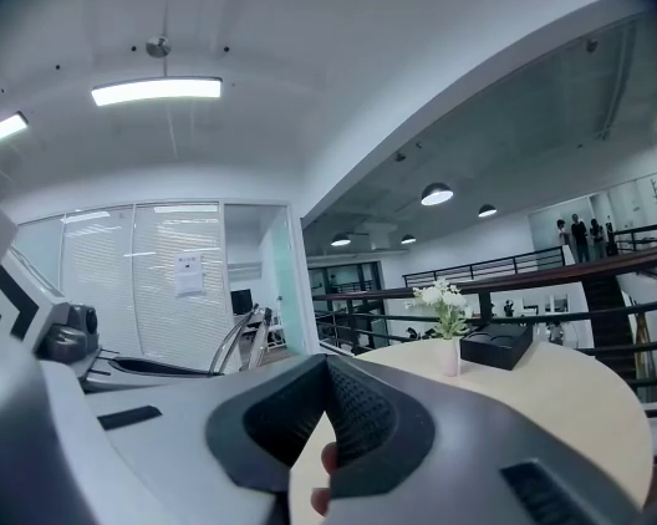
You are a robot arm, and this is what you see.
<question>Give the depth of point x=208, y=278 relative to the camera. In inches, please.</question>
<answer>65.0</answer>
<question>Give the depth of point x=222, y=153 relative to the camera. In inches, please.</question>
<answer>73.7</answer>
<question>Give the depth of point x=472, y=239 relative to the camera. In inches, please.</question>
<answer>156.4</answer>
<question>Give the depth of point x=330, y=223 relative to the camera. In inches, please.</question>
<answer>183.6</answer>
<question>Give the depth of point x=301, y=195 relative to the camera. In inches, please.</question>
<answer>88.9</answer>
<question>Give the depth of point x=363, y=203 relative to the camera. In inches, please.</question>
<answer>169.5</answer>
